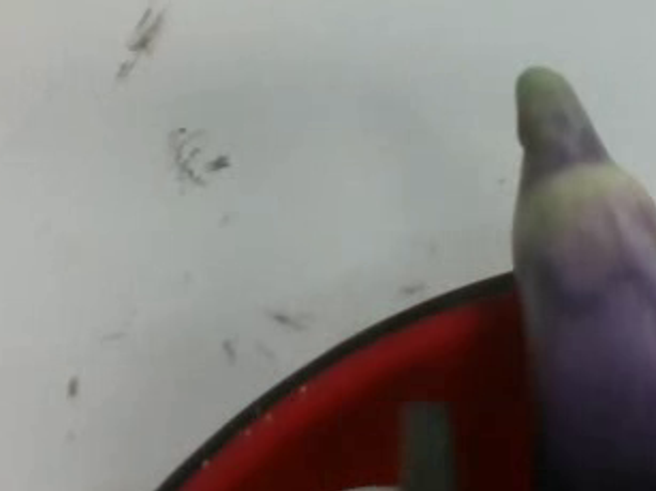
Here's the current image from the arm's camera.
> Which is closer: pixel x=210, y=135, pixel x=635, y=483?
pixel x=635, y=483
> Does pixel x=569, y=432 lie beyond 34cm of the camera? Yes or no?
no
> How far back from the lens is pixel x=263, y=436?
approx. 24.3cm
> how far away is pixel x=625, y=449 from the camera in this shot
approx. 18.9cm
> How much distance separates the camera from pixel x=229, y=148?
approx. 28.4cm
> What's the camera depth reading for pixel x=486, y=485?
approx. 24.1cm
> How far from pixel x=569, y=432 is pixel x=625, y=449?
approx. 0.9cm
